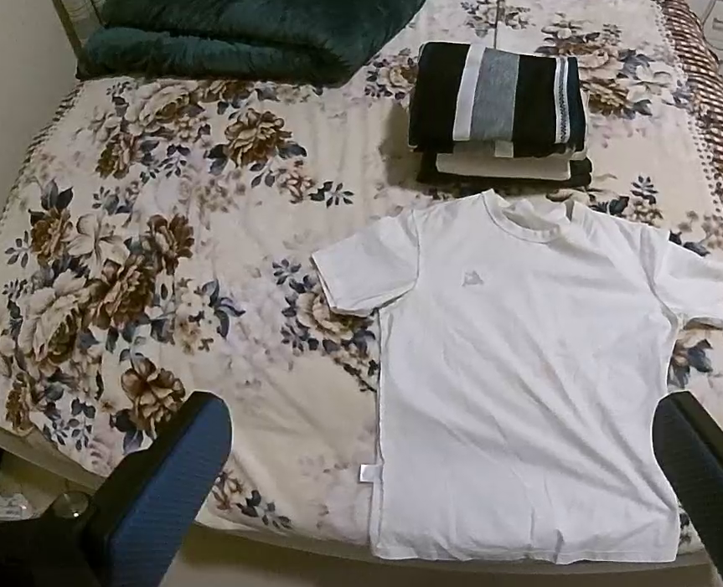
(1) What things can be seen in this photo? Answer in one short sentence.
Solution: There is a white T-shirt, a stack of folded fabric items, a dark green folded blanket and a floral cover on a bed, with two gripper jaws at the edges.
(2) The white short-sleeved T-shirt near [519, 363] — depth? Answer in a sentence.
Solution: Seen from the camera, the white short-sleeved T-shirt near [519, 363] lies at a depth of 722 millimetres.
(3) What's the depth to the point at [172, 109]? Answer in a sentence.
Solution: The range from the camera to the point at [172, 109] is 1105 millimetres.
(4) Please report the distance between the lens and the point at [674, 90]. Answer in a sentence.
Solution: Along the camera's viewing axis, the point at [674, 90] is 961 millimetres out.
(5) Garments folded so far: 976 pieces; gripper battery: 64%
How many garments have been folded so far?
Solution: So far, 976 pieces have been folded.
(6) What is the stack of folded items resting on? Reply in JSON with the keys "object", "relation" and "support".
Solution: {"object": "stack of folded items", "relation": "on", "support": "bed"}
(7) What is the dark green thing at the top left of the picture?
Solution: A folded plush blanket
